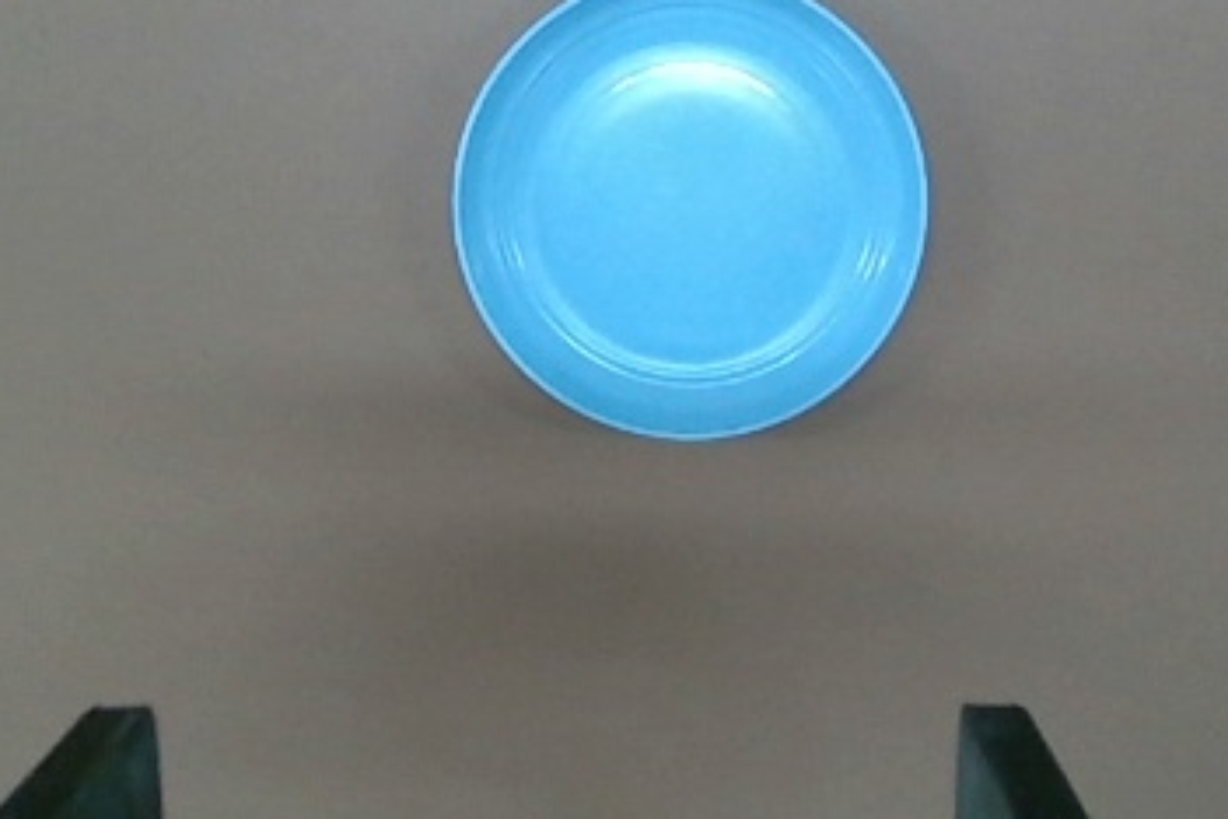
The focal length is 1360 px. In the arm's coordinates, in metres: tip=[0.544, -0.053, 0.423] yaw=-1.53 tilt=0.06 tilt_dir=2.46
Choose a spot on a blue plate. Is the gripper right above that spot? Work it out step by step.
Blue plate: at (690, 201)
Going straight down, the gripper lands at: (665, 237)
Offset right in the image ~ 0.012 m
Offset up in the image ~ 0.016 m
Image right, in the arm's axes = (cos(yaw), sin(yaw)) = (cos(-1.53), sin(-1.53)) = (0.041, -0.999)
Image up, in the arm's axes = (-sin(yaw), cos(yaw)) = (0.999, 0.041)
Move = offset right * image right + offset up * image up = 0.012 * (0.041, -0.999) + 0.016 * (0.999, 0.041) = (0.016, -0.011) m
Goal = tip + move = (0.544, -0.053) + (0.016, -0.011) = (0.560, -0.064) m
Distance to move = sqrt(0.016**2 + (-0.011)**2) = 0.019 m
Lined up (within 0.02 m)? 0.019 < 0.02, so yes
